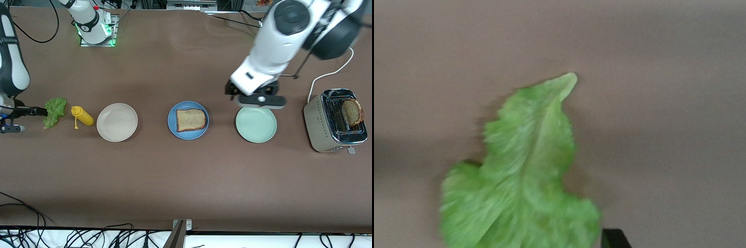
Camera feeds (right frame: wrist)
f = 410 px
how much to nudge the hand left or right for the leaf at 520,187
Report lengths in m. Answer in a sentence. The side-to-side move that centers the gripper on the leaf at 520,187 is 0.018 metres right.
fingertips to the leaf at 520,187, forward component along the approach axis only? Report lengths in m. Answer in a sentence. The along-axis distance from the fingertips to the leaf at 520,187 works out to 0.120 metres.
